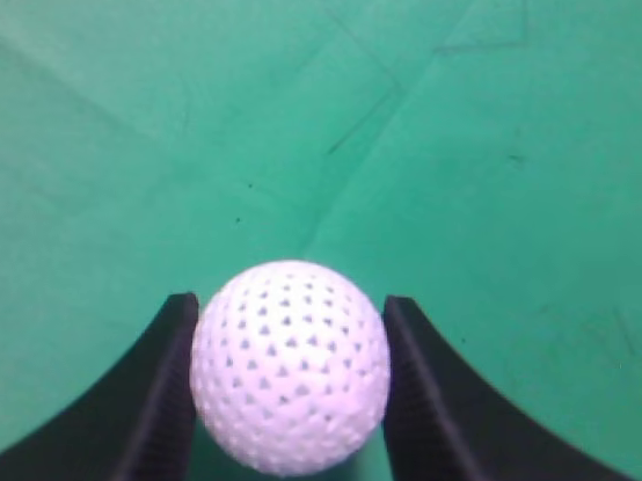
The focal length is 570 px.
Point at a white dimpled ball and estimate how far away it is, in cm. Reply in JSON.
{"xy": [292, 367], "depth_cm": 9.5}
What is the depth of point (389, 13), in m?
0.17
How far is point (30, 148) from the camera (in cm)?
16.2
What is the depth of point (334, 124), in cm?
17.3
